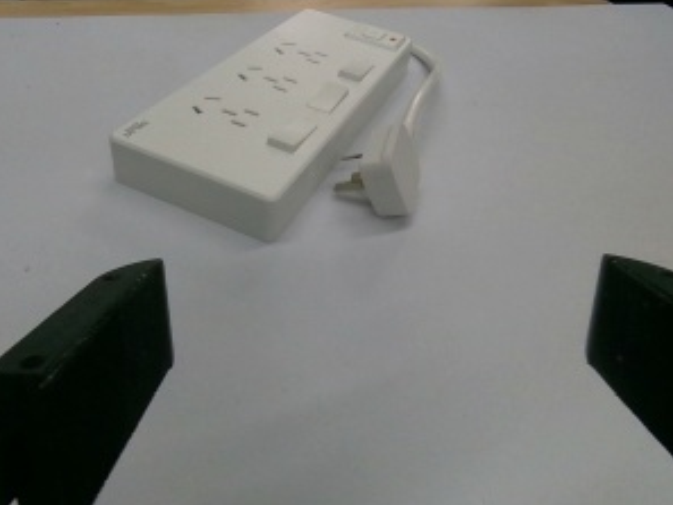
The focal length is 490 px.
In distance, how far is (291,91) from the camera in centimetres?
27.0

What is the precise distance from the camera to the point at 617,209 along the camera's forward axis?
0.279m

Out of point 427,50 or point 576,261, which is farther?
point 427,50

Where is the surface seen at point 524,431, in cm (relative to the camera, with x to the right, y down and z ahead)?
(6.6, 6.3, 17.3)

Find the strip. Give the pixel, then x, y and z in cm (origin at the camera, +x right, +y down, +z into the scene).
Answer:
(266,116), at (-3.5, -6.9, 24.7)

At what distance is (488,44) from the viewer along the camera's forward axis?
0.432 meters

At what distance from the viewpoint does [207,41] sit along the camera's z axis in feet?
1.167

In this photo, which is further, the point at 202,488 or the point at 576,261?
the point at 576,261

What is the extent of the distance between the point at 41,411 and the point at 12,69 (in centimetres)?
31.3

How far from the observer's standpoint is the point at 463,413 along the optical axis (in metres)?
0.175

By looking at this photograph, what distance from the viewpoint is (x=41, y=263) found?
0.638 ft

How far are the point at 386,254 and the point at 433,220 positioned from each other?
0.127 ft

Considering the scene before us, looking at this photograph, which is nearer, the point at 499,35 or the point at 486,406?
the point at 486,406

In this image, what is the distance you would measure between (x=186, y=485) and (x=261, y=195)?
0.112 meters

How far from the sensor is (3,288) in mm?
183

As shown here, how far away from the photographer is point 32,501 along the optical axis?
0.207 feet

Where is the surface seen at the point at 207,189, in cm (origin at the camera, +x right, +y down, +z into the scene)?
(-5.6, -2.8, 21.3)

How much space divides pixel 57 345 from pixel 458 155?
26.5 centimetres
